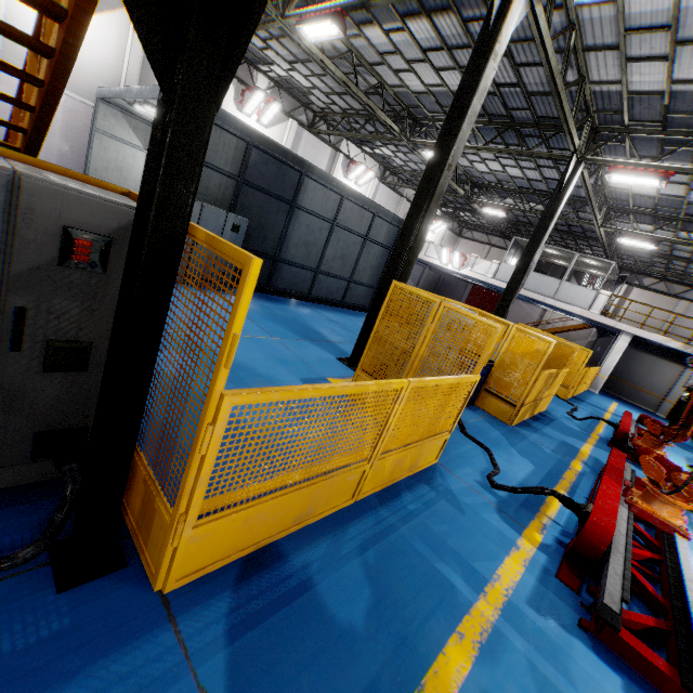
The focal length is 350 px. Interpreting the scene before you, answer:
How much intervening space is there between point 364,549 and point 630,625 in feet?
9.09

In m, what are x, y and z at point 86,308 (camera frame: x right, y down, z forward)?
(-1.76, -0.26, 2.35)

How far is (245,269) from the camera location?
172cm

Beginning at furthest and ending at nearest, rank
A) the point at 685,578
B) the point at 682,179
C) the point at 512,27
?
the point at 682,179, the point at 512,27, the point at 685,578

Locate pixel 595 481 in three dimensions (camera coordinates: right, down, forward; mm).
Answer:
(5012, 2719, 6988)

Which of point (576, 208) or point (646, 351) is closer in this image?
point (576, 208)

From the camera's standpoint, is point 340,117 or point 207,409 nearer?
point 207,409

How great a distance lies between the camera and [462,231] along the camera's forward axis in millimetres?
38219

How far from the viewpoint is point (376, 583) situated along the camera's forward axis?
292cm

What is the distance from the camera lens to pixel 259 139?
32.1 ft

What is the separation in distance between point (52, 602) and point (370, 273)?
1485 centimetres

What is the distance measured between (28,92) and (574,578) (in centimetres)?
776

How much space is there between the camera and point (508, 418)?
838 cm

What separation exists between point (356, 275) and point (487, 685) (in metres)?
13.9

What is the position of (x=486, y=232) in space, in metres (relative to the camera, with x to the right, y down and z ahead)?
(14.58, -11.88, 36.03)

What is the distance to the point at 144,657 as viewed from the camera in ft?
6.33

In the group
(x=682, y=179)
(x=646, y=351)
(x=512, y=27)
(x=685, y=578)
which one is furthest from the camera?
(x=646, y=351)

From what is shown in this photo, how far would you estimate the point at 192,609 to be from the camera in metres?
2.24

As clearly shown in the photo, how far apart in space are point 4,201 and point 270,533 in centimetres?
282

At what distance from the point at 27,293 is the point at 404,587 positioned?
3.53m

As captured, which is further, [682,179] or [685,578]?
[682,179]

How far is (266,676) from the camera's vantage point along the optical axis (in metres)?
2.05

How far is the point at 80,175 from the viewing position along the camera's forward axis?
2598mm
